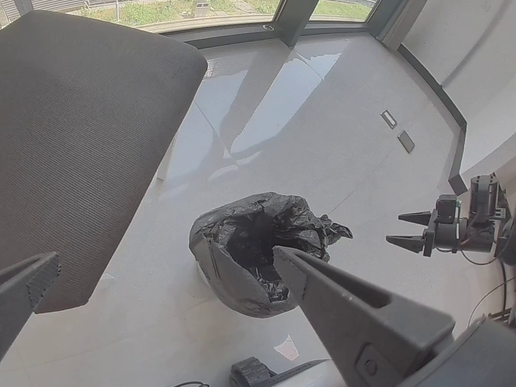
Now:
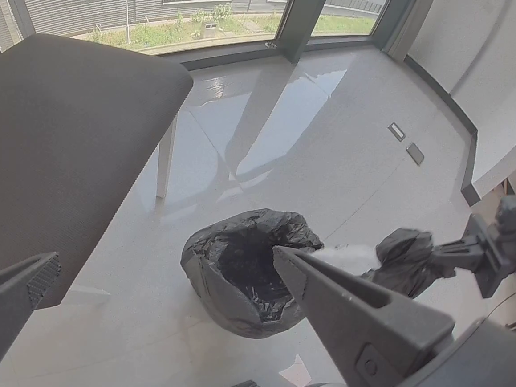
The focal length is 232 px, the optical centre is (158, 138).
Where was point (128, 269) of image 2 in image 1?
[131, 252]
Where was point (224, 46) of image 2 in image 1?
[220, 26]
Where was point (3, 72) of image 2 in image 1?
[3, 52]
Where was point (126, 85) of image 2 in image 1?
[140, 67]
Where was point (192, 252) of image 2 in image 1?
[201, 236]
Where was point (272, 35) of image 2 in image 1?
[269, 18]
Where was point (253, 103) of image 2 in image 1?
[249, 84]
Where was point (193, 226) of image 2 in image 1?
[193, 205]
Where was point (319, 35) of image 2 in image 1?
[315, 19]
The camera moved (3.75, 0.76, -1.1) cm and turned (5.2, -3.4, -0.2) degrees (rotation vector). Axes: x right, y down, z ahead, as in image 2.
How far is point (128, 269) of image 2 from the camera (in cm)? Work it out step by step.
In image 1: (131, 252)
Lens distortion: too large to triangulate
Estimated depth ≈ 55.0 cm
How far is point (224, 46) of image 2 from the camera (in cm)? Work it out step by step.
In image 1: (220, 26)
Lens distortion: too large to triangulate
Estimated depth ≈ 111.3 cm
